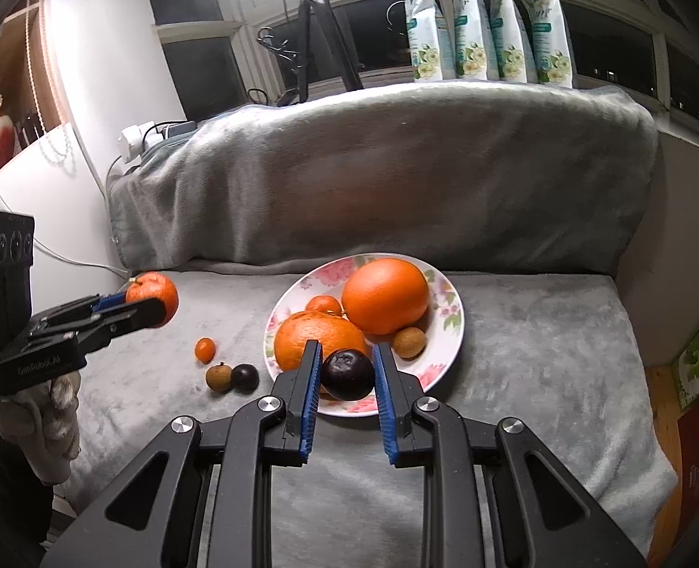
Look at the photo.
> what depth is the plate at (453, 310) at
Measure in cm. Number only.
23
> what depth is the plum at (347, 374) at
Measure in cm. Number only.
11
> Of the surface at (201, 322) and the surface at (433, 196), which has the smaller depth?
surface at (433, 196)
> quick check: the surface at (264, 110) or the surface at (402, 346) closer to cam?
surface at (402, 346)
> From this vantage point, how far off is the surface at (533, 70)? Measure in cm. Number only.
24
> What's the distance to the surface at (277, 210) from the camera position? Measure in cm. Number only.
30
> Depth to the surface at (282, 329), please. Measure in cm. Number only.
20
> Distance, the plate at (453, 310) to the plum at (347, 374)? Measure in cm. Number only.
15
